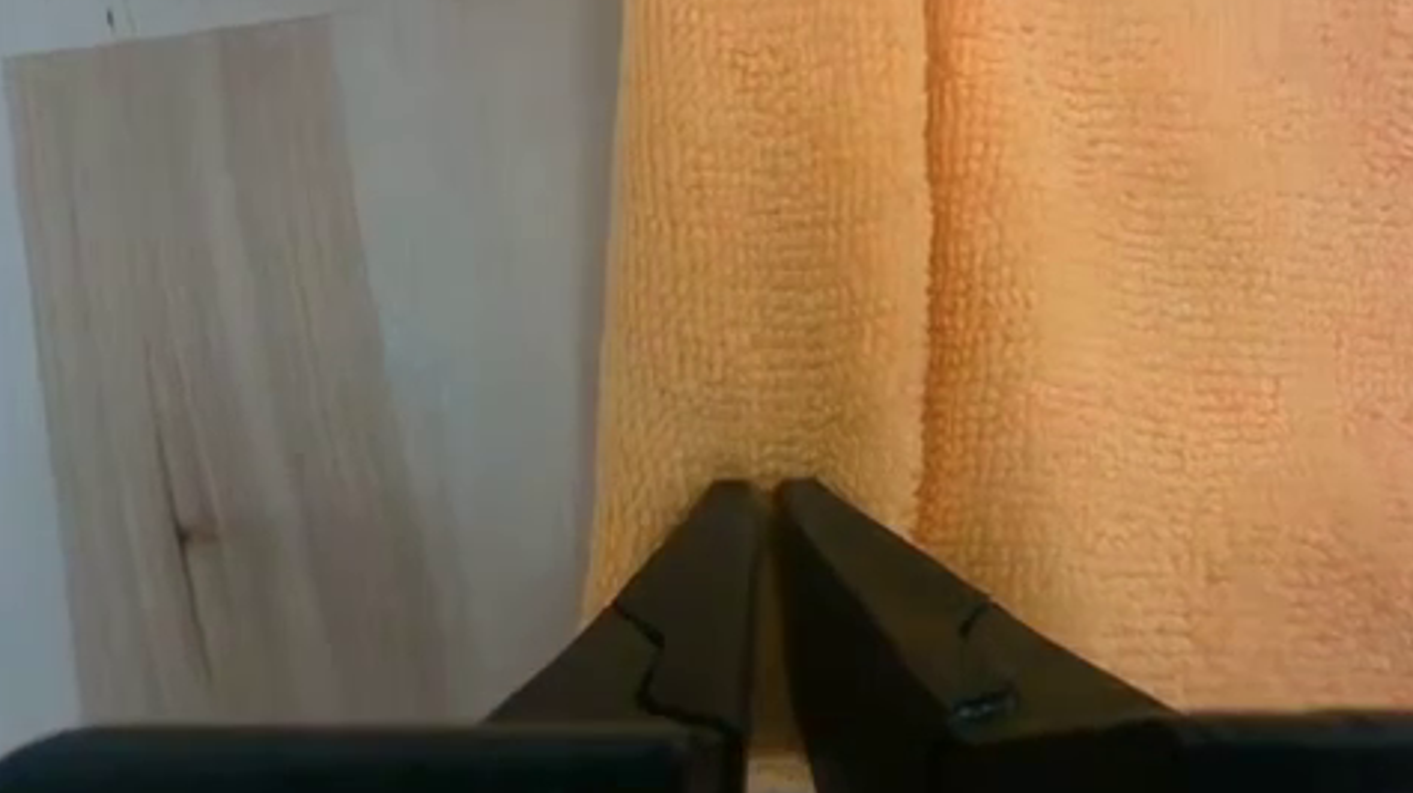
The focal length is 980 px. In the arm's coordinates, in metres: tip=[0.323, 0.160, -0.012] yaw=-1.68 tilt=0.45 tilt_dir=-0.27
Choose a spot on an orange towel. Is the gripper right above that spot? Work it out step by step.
Orange towel: pixel (1119, 210)
Where the gripper would land: (764, 515)
Offset right in the image ≈ 0.041 m
Offset up in the image ≈ 0.035 m
Image right, in the arm's axes = (cos(yaw), sin(yaw)) = (cos(-1.68), sin(-1.68)) = (-0.109, -0.994)
Image up, in the arm's axes = (-sin(yaw), cos(yaw)) = (0.994, -0.109)
Move = offset right * image right + offset up * image up = 0.041 * (-0.109, -0.994) + 0.035 * (0.994, -0.109) = (0.030, -0.045) m
Target = tip + move = (0.323, 0.160) + (0.030, -0.045) = (0.353, 0.115) m
Length of the move = sqrt(0.030^2 + (-0.045)^2) = 0.054 m
Lined up (within 0.02 m)? 0.054 >= 0.02, so no
